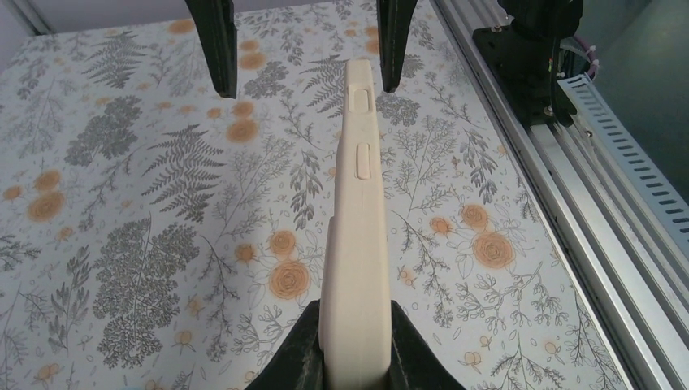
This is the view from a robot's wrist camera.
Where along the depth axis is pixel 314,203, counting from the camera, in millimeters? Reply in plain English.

I'd estimate 389 millimetres.

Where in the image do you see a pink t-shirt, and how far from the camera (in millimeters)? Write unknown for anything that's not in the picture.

unknown

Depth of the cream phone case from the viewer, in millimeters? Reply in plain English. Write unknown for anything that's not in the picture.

I'd estimate 86 millimetres.

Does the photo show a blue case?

No.

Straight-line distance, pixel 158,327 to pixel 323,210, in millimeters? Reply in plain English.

approx 192 millimetres

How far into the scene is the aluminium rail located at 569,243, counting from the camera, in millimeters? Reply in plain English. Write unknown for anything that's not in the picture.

Close to 351 millimetres.

